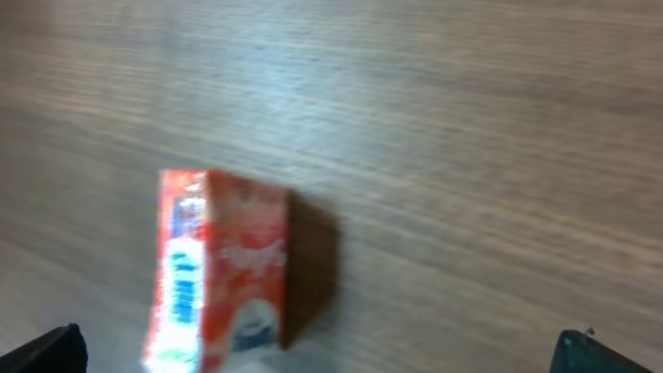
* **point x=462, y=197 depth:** 7 inches
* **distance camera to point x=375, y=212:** 8 inches
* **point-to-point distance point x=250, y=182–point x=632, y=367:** 5 inches
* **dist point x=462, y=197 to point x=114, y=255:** 7 inches
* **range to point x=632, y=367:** 3 inches
